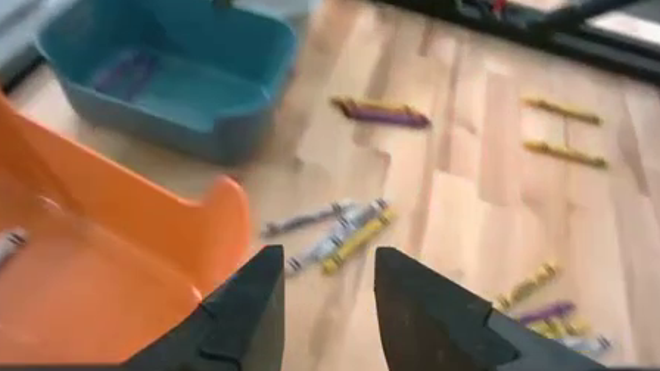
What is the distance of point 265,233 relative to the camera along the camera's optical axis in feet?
1.268

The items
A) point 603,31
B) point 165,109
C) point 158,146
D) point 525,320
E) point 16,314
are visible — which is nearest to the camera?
point 16,314

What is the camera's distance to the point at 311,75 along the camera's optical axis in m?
0.533

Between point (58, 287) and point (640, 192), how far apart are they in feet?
1.802

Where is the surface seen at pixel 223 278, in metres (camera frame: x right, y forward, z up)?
(-0.064, 0.279, -0.055)

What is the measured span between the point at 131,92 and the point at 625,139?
54.4 centimetres

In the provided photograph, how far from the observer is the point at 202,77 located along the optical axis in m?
0.489

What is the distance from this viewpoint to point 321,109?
19.69 inches

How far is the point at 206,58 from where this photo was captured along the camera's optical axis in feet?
1.599

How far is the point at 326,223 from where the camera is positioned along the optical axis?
408 millimetres

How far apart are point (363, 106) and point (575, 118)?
0.258 metres

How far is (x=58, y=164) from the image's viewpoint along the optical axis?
0.331m

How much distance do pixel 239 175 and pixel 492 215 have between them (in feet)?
0.771

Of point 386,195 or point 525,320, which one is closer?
point 525,320

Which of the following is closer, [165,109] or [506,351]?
[506,351]

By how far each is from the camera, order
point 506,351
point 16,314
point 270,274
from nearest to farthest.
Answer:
1. point 506,351
2. point 270,274
3. point 16,314

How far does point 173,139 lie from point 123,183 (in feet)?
0.308

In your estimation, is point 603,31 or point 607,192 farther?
point 603,31

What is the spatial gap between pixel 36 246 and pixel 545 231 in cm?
43.0

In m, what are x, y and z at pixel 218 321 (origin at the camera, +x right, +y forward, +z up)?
(-0.016, 0.068, -0.020)

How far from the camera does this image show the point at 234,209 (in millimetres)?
264

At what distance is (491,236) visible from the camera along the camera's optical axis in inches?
17.20

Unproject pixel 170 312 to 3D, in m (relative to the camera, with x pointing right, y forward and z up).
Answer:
(-0.113, 0.327, -0.090)
